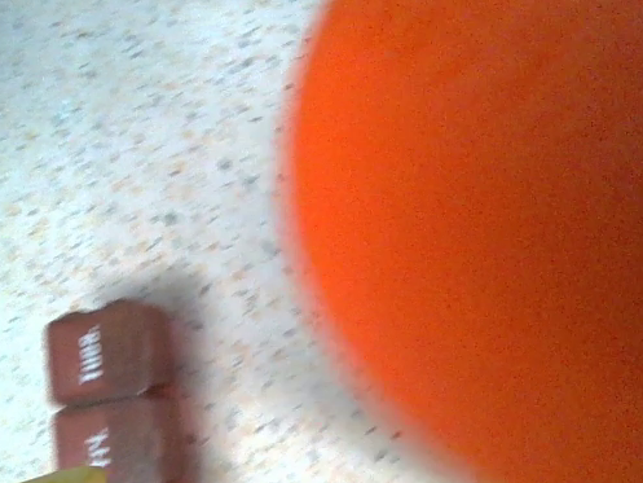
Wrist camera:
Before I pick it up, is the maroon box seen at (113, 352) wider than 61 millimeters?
No
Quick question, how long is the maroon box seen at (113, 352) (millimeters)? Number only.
40
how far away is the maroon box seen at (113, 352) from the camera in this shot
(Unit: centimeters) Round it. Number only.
15
